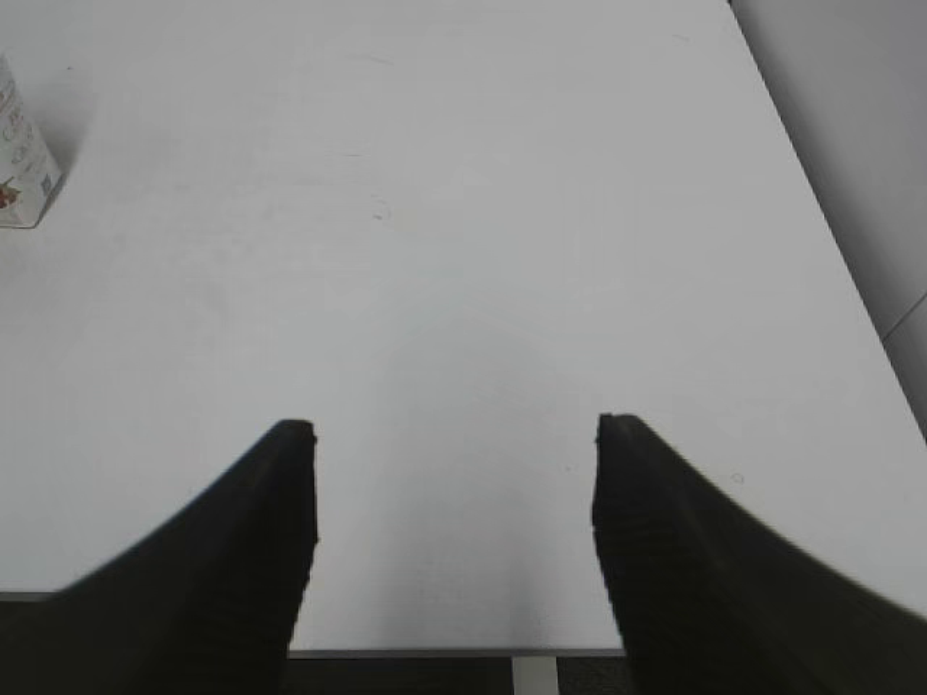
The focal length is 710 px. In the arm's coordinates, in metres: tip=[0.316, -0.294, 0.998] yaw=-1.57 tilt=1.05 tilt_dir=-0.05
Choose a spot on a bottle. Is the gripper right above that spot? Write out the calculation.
Bottle: at (18, 161)
Spot straight below the gripper: (405, 690)
Offset right in the picture ~ -0.231 m
Offset up in the picture ~ 0.266 m
Picture right, in the arm's axes = (cos(yaw), sin(yaw)) = (cos(-1.57), sin(-1.57)) = (0.001, -1.000)
Picture up, in the arm's axes = (-sin(yaw), cos(yaw)) = (1.000, 0.001)
Move = offset right * picture right + offset up * picture up = -0.231 * (0.001, -1.000) + 0.266 * (1.000, 0.001) = (0.266, 0.231) m
Target = tip + move = (0.316, -0.294) + (0.266, 0.231) = (0.582, -0.063) m
Distance to move = sqrt(0.266**2 + 0.231**2) = 0.352 m
Lined up (within 0.02 m)? 0.352 >= 0.02, so no
